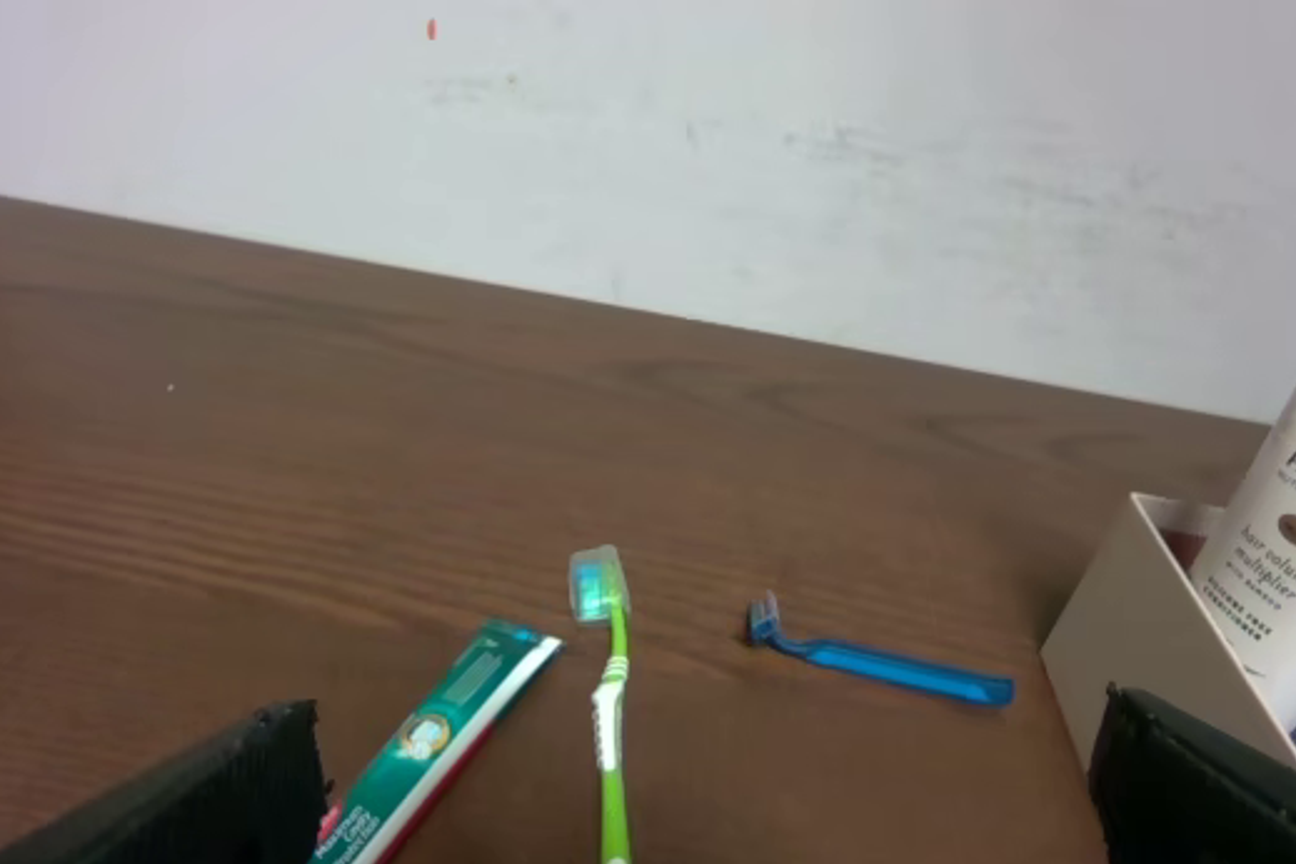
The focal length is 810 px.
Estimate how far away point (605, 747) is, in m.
0.28
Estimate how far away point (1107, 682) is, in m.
0.31
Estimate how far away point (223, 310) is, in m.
0.51
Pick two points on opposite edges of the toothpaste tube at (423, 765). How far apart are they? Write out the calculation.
Real size ≈ 2.3 cm
Edge pixels: (390, 739), (446, 784)
Size in the image = √((446 − 390)² + (784 − 739)²) = 72 px
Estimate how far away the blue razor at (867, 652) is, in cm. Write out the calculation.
Real size ≈ 11.2 cm
Edge pixels: (750, 613), (1010, 700)
Size in the image = √((1010 − 750)² + (700 − 613)²) = 274 px
Distance from the camera = focal length × real size ÷ size in the image = 810 × 11.2 ÷ 274 = 33.1 cm
